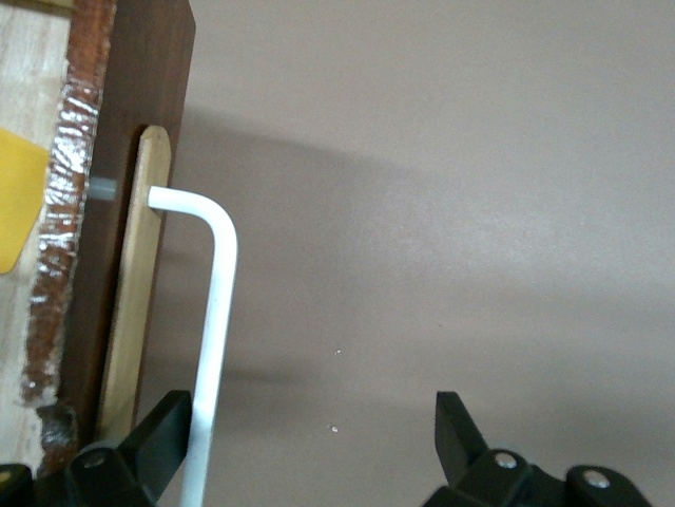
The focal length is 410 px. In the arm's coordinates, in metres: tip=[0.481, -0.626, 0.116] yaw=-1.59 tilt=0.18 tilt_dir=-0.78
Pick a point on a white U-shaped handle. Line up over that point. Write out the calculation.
White U-shaped handle: pixel (216, 317)
Going straight down, the gripper lands at: (305, 353)
Offset right in the image ≈ -0.033 m
Offset up in the image ≈ 0.042 m
Image right, in the arm's axes = (cos(yaw), sin(yaw)) = (cos(-1.59), sin(-1.59)) = (-0.019, -1.000)
Image up, in the arm's axes = (-sin(yaw), cos(yaw)) = (1.000, -0.019)
Move = offset right × image right + offset up × image up = -0.033 × (-0.019, -1.000) + 0.042 × (1.000, -0.019) = (0.043, 0.032) m
Target = tip + move = (0.481, -0.626) + (0.043, 0.032) = (0.524, -0.594) m
Length of the move = √(0.043² + 0.032²) = 0.054 m
Lined up to begin with (within 0.02 m)? 0.054 ≥ 0.02, so no
